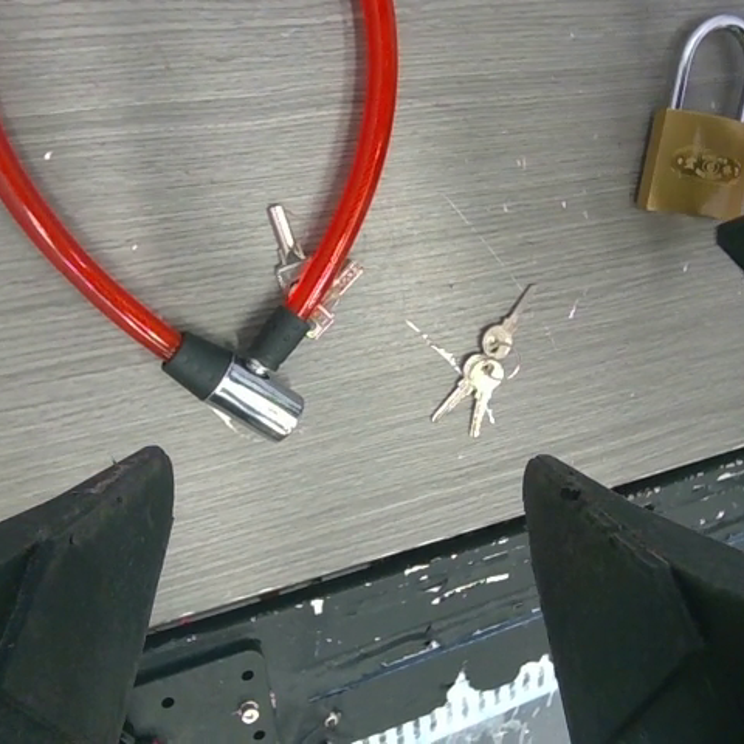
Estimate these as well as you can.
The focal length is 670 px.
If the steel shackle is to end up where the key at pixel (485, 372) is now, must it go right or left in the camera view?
left
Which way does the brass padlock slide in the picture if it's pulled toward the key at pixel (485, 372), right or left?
left
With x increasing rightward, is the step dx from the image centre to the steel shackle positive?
yes
